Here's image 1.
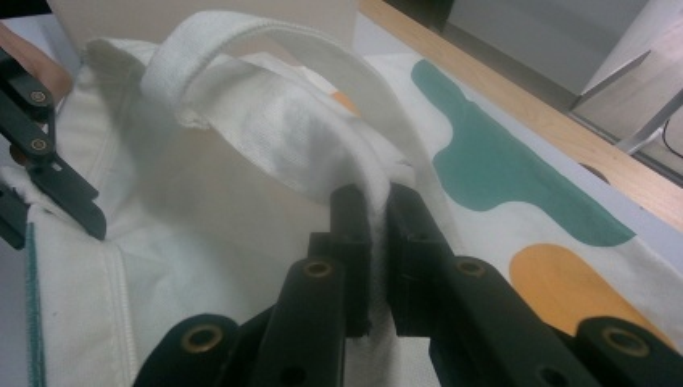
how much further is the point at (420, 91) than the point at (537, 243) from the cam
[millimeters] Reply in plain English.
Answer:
With the point at (537, 243) set to zero depth, the point at (420, 91) sits at 128 mm.
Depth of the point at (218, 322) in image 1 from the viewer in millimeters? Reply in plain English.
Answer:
The picture puts the point at (218, 322) in image 1 at a depth of 60 mm.
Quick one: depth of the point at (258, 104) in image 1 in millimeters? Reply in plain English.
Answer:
The point at (258, 104) in image 1 lies at roughly 129 mm from the camera.
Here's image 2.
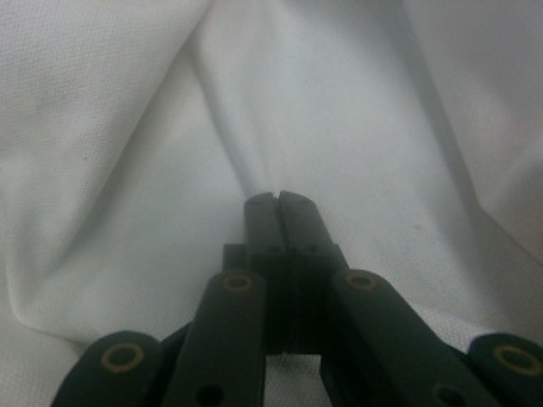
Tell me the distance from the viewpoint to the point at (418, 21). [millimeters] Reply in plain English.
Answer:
Relative to the camera, the point at (418, 21) sits at a depth of 152 mm.
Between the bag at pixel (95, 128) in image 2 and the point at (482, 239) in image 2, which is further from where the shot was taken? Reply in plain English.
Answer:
Measured from the camera, the farther of the point at (482, 239) in image 2 and the bag at pixel (95, 128) in image 2 is the point at (482, 239) in image 2.
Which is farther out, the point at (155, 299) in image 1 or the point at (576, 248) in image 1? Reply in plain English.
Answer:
Of the pair the point at (155, 299) in image 1 and the point at (576, 248) in image 1, the one farther out is the point at (576, 248) in image 1.
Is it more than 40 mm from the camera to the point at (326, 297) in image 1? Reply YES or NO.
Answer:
YES
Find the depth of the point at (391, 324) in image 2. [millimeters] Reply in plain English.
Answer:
In camera coordinates, the point at (391, 324) in image 2 has a depth of 63 mm.
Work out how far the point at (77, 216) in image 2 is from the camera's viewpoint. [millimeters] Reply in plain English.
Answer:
Along the camera's viewing axis, the point at (77, 216) in image 2 is 118 mm out.
